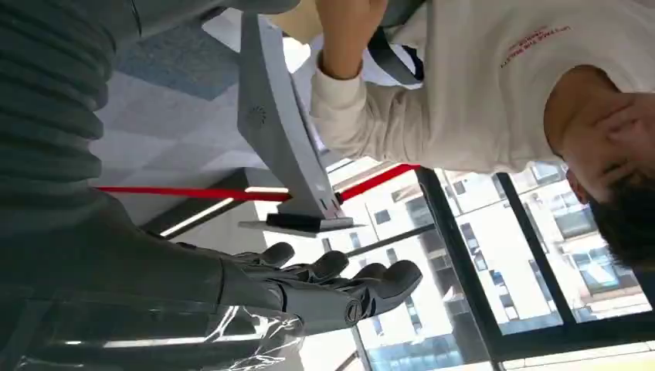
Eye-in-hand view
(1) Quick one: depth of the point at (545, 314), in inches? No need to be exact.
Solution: I'd say 105 inches.
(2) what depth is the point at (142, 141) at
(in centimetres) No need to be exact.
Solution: Depth: 215 centimetres.
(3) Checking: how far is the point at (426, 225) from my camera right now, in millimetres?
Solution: Somewhere near 3461 millimetres.
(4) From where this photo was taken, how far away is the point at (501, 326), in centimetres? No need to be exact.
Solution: Looks like 279 centimetres.
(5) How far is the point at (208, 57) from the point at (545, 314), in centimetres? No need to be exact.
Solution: About 304 centimetres apart.
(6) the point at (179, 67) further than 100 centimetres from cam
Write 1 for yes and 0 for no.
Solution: 1
